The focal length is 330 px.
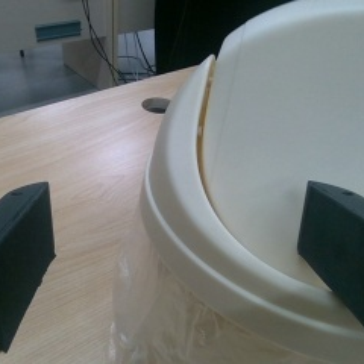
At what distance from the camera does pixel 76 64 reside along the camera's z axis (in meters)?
1.914

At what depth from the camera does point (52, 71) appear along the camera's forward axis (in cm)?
193.9

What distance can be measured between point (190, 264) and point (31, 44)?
1.533 meters

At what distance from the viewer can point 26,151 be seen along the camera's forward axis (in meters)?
0.353

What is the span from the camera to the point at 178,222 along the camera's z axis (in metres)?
0.108

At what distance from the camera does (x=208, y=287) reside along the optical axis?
102 millimetres

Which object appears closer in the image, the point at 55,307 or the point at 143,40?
the point at 55,307

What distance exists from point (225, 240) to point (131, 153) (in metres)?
0.289

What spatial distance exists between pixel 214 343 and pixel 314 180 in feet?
0.211

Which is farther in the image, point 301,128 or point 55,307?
point 55,307

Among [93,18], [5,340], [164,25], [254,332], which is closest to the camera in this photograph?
[5,340]

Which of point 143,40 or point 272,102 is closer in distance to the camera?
point 272,102

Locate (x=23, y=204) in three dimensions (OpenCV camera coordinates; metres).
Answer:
(-0.041, 0.006, 0.080)

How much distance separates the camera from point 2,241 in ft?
0.216

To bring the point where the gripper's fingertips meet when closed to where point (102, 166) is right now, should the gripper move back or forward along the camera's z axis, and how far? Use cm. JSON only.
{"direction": "forward", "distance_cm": 23.7}

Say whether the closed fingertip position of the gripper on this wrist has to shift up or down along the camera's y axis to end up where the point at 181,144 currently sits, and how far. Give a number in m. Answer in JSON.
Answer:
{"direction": "up", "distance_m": 0.019}

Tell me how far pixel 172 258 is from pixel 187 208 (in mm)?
20

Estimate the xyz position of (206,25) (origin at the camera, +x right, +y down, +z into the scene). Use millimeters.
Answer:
(103, -674, 1425)

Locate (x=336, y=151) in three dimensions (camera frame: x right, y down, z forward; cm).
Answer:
(5.1, -1.1, 11.8)

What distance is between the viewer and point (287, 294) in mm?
93

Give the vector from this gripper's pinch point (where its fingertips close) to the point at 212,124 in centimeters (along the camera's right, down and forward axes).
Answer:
(1.4, -2.6, 0.0)

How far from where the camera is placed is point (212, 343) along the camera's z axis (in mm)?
115

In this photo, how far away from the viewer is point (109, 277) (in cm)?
24.6

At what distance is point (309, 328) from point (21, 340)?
18.4 cm

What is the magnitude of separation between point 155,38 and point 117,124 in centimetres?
141.7

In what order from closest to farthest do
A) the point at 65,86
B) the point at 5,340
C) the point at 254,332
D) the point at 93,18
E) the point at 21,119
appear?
the point at 5,340 → the point at 254,332 → the point at 21,119 → the point at 93,18 → the point at 65,86

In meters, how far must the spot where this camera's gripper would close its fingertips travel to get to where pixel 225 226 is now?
0.020
